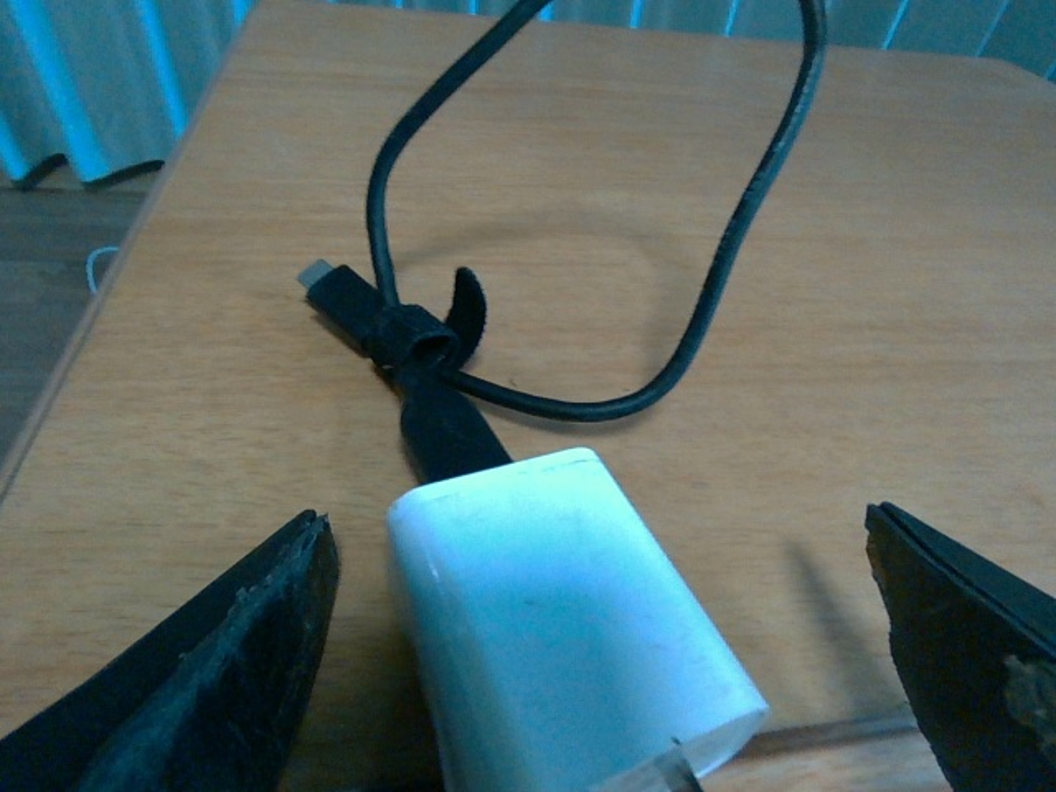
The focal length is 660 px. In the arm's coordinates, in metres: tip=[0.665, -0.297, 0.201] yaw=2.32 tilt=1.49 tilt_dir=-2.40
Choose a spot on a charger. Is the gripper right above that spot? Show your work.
Charger: pixel (561, 634)
Where the gripper would land: (585, 543)
Gap right in the picture ≈ -0.005 m
Gap up in the picture ≈ -0.019 m
Picture right, in the arm's axes = (cos(yaw), sin(yaw)) = (cos(2.32), sin(2.32)) = (-0.681, 0.732)
Picture up, in the arm's axes = (-sin(yaw), cos(yaw)) = (-0.732, -0.681)
Move = gap right × picture right + gap up × picture up = -0.005 × (-0.681, 0.732) + (-0.019) × (-0.732, -0.681) = (0.017, 0.009) m
Target = tip + move = (0.665, -0.297) + (0.017, 0.009) = (0.682, -0.288) m
Length of the move = √(0.017² + 0.009²) = 0.019 m
Lined up (within 0.02 m)? 0.019 < 0.02, so yes
